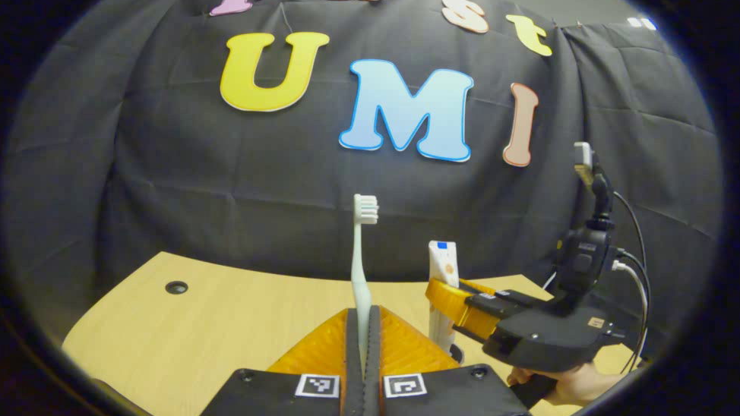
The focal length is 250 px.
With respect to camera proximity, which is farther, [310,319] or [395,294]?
[395,294]

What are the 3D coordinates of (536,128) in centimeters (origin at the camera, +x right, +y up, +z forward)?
(67.1, 35.2, 75.6)

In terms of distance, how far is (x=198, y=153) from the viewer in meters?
0.64

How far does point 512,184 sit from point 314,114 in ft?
2.45

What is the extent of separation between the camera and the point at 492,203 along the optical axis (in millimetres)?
802

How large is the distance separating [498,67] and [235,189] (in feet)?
3.51

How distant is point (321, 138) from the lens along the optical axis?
685mm

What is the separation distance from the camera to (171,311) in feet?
1.09

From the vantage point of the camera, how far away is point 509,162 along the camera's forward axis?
0.77m

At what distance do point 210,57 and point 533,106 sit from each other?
1.24m

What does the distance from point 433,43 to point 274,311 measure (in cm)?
102.7

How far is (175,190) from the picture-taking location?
649 mm

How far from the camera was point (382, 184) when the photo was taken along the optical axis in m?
0.74

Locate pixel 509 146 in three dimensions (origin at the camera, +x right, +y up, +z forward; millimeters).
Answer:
(509, 251, 754)

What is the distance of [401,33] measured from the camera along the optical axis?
0.62 m

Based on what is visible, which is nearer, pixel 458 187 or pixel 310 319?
pixel 310 319
